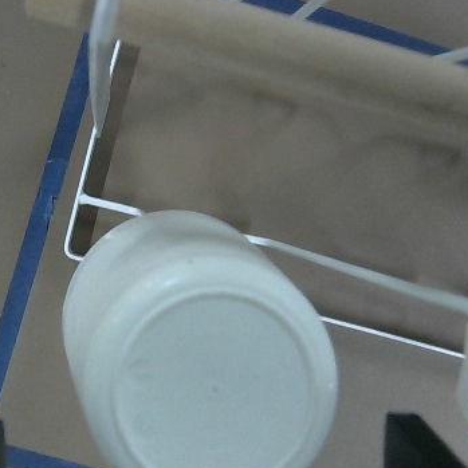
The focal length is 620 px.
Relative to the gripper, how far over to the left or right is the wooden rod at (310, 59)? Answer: About 2.0 cm to the right.
